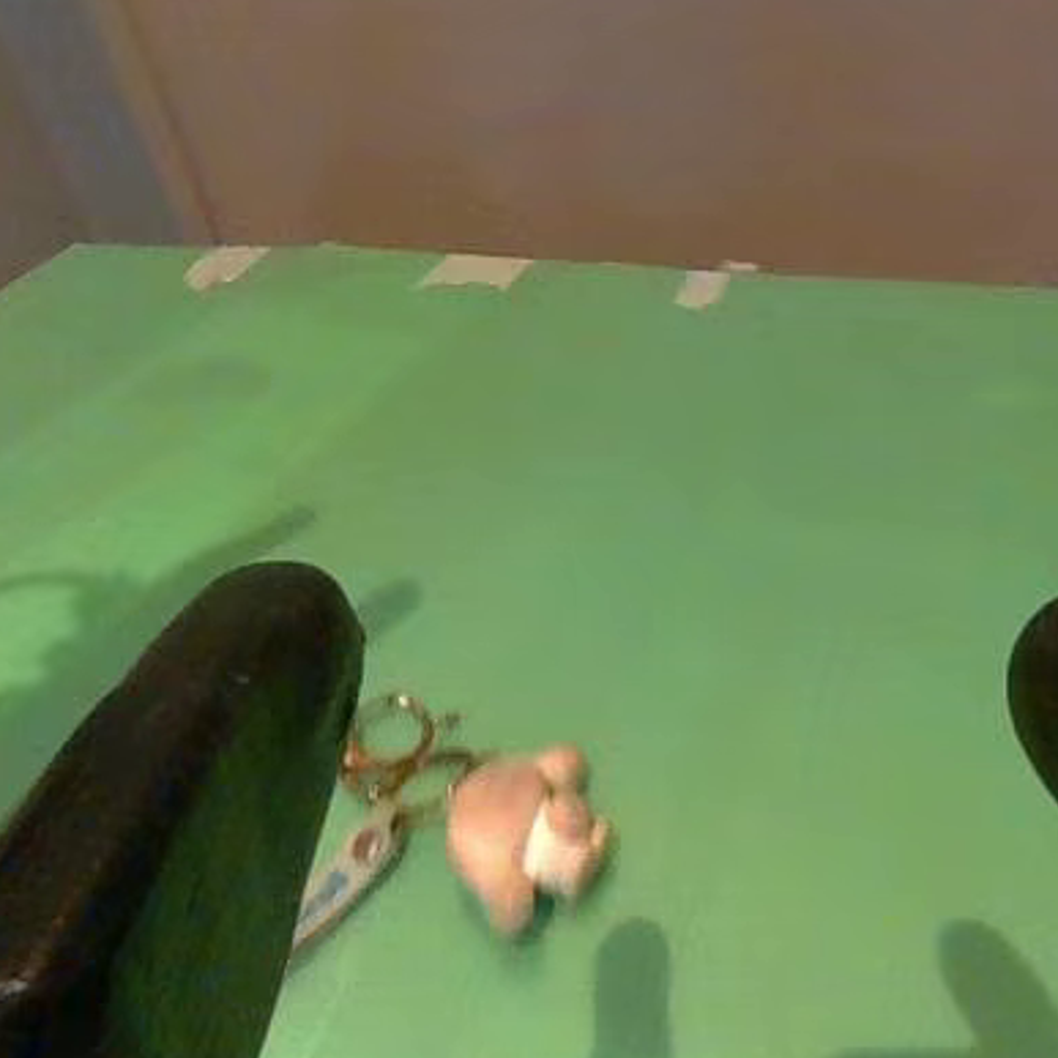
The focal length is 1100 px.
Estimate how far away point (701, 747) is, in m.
0.291
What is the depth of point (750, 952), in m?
0.246
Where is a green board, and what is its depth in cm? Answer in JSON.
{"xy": [734, 545], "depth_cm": 35.2}
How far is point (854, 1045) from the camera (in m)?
0.228
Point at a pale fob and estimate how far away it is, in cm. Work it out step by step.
Pixel: (526, 832)
Edges: (489, 764), (572, 899)
Size in pixels = √((572 − 489)² + (899 − 764)²) = 158 px
Actual size ≈ 3.8 cm
Distance = focal length × actual size / size in pixels = 1100 × 3.8 / 158 = 26.5 cm
